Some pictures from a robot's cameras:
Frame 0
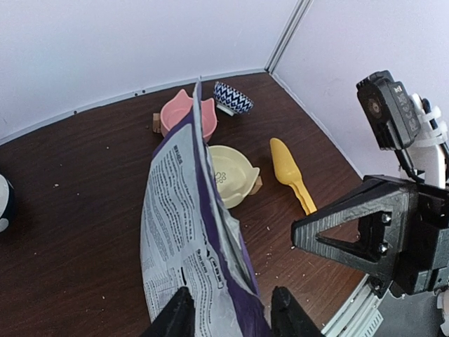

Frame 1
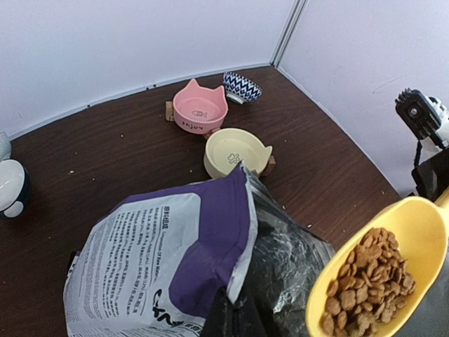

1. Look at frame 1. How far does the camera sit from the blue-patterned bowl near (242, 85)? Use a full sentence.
From where the picture was taken, the blue-patterned bowl near (242, 85) is about 21.9in away.
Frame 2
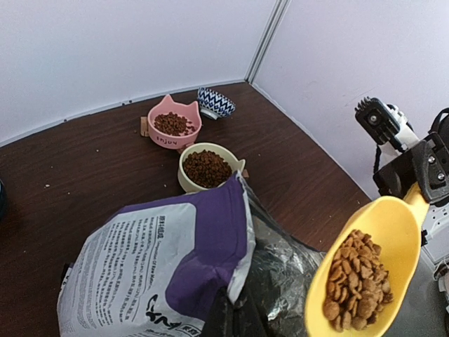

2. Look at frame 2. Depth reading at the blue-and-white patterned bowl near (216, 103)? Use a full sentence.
The camera is separated from the blue-and-white patterned bowl near (216, 103) by 22.7in.
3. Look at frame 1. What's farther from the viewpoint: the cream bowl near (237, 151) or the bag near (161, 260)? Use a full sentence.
Checking the cream bowl near (237, 151) against the bag near (161, 260), the farther from the camera turns out to be the cream bowl.
